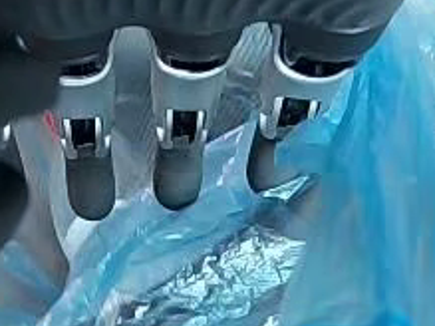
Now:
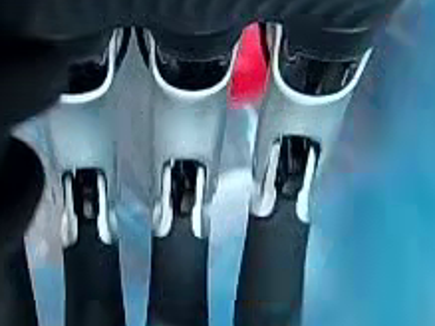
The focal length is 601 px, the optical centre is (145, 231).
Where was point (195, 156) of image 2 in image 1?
moved
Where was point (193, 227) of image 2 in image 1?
moved
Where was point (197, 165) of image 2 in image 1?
moved
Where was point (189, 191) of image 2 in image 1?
moved
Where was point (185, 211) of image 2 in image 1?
moved
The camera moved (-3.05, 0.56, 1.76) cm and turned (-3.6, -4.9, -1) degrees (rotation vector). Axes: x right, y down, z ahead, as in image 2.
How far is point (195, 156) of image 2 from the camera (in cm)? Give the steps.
In image 1: it moved, so can't triangulate
Depth by eye ~ 13.9 cm
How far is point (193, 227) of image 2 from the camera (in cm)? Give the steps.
In image 1: it moved, so can't triangulate
Depth by eye ~ 15.0 cm
